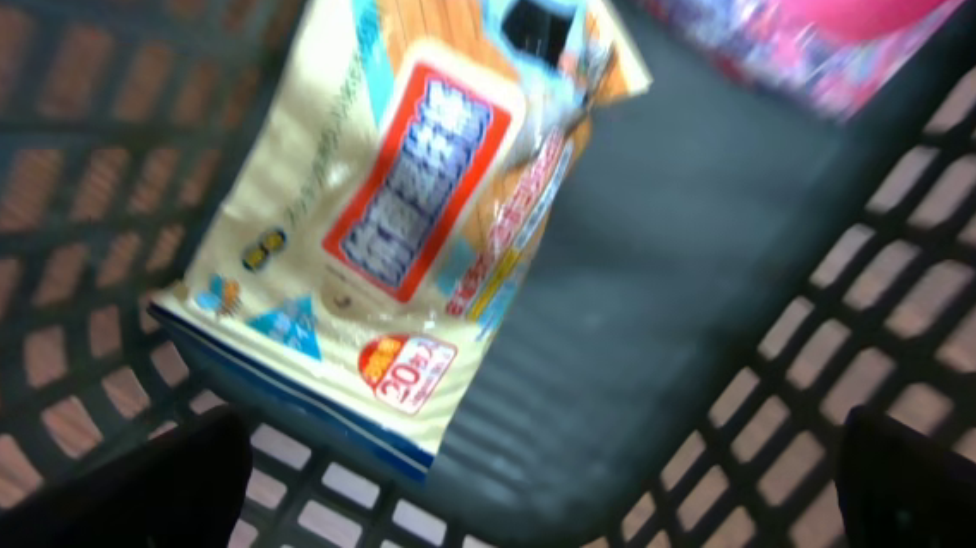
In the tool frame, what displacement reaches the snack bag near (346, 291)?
7.2 cm to the left, 4.1 cm down, 11.5 cm forward
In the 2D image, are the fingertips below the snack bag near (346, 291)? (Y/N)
Y
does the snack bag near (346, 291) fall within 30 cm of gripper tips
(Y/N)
Y
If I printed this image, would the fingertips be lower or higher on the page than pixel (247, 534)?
higher
